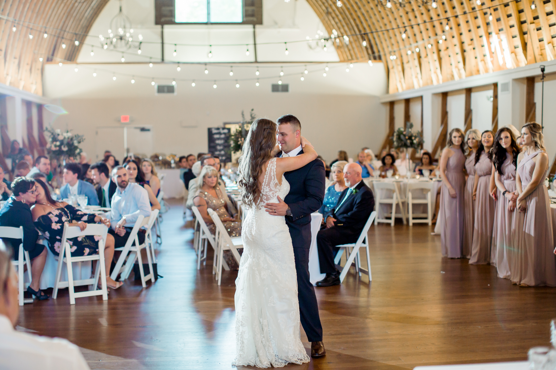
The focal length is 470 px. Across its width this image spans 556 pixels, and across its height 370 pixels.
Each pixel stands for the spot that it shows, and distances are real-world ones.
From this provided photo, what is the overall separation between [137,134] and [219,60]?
12.5 feet

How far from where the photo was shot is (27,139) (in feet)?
46.5

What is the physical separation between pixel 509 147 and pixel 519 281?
1.47 meters

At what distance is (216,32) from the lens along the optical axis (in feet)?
54.5

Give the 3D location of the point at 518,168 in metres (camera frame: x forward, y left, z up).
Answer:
(4.98, -2.55, 0.18)

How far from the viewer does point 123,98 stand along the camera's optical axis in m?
15.6

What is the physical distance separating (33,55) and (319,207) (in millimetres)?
13848

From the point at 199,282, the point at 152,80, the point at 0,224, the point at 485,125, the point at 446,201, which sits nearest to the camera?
the point at 0,224

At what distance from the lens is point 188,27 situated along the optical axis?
1659 cm

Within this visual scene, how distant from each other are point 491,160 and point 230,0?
44.3ft

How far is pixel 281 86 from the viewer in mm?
16141

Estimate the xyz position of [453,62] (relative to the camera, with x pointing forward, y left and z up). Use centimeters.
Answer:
(1229, -458, 321)

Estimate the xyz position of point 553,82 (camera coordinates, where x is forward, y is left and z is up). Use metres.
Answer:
(9.46, -5.55, 2.07)

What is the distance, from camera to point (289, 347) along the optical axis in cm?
303

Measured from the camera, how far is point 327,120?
16.4 m

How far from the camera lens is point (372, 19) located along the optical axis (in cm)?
1473

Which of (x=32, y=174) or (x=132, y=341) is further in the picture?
(x=32, y=174)

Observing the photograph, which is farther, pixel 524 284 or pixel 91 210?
pixel 91 210

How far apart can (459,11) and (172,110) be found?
9.28 m

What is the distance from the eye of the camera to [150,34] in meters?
16.5

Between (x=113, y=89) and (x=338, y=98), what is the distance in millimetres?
7588

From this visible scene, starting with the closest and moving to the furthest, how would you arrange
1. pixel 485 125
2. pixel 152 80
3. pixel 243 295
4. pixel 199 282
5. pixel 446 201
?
1. pixel 243 295
2. pixel 199 282
3. pixel 446 201
4. pixel 485 125
5. pixel 152 80

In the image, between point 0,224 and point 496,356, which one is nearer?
point 496,356
